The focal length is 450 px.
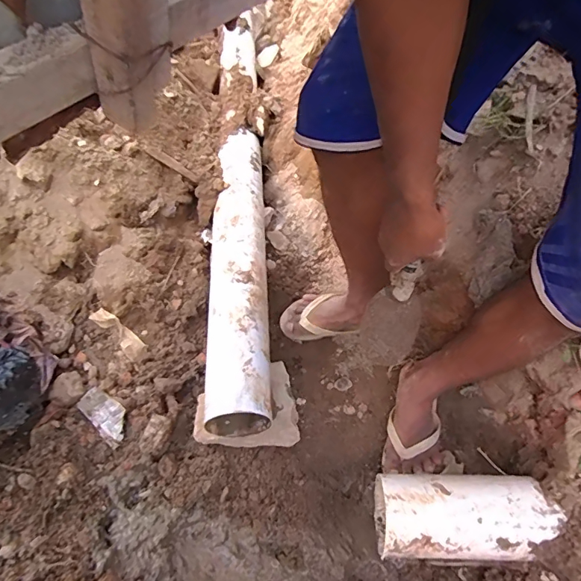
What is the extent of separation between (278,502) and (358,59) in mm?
714

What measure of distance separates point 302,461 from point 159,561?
0.953ft

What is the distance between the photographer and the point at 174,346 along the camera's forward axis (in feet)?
2.986

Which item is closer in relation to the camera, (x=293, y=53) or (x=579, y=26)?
(x=579, y=26)

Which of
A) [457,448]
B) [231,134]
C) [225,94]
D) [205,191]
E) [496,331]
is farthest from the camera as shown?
[225,94]

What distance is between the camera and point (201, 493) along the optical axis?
2.542 ft

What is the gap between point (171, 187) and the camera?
0.983m

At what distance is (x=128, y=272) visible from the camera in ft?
2.973

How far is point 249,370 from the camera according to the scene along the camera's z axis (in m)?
0.744

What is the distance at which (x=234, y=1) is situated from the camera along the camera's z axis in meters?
0.684

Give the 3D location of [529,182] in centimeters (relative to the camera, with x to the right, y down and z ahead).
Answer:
(40.8, -18.4, 76.0)

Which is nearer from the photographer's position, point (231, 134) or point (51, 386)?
point (51, 386)

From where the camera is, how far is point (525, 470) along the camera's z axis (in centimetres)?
71.6

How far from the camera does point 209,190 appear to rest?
1013 mm

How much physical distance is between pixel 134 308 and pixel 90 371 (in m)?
0.147

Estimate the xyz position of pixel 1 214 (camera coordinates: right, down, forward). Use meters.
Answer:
(-0.525, -0.138, 0.810)

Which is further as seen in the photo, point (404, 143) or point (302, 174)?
point (302, 174)

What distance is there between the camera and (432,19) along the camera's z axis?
35.0 centimetres

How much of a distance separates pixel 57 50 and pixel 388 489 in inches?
27.73

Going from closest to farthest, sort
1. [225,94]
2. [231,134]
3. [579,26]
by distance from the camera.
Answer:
[579,26] → [231,134] → [225,94]

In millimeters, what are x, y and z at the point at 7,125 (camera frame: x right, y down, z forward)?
(-294, -171, 463)

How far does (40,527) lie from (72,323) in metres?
0.356

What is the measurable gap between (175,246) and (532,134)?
0.727 m
